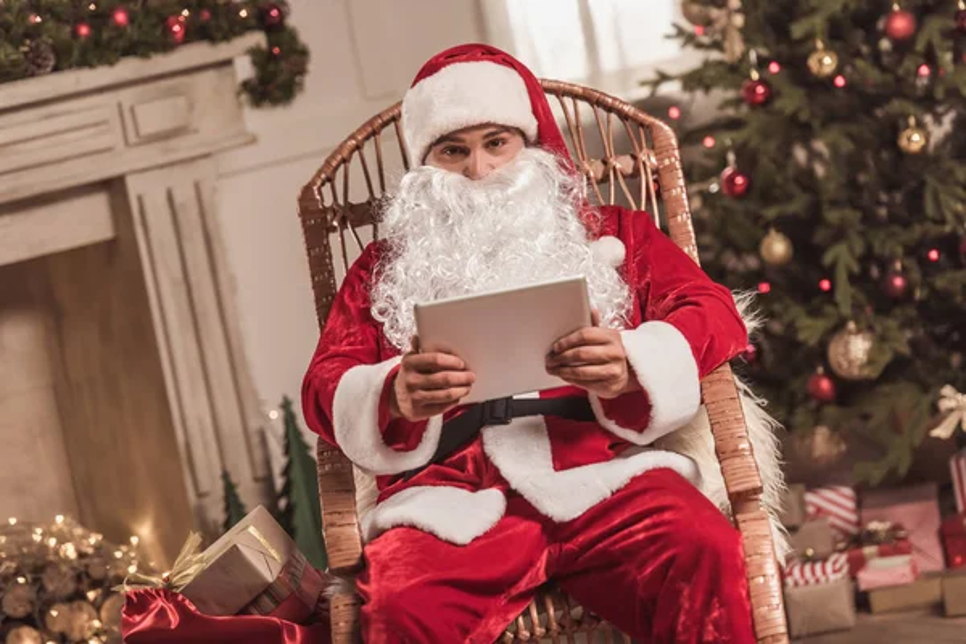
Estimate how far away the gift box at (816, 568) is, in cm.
556.6
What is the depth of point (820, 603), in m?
5.460
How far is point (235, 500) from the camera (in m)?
6.311
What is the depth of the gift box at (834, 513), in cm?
605.7
